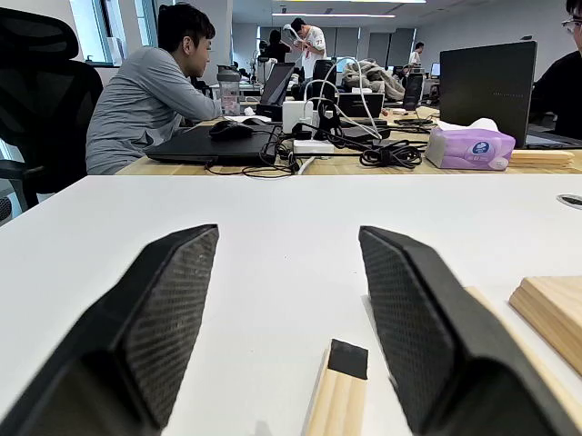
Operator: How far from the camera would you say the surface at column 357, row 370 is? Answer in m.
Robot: 0.164m.
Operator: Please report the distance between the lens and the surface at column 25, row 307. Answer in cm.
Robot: 21.7cm.
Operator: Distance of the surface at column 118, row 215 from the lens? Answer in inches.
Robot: 14.4in.
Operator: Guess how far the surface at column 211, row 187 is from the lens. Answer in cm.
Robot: 46.0cm.
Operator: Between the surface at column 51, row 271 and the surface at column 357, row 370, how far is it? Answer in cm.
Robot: 28.4cm.
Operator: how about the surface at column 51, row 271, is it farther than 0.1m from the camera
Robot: Yes.
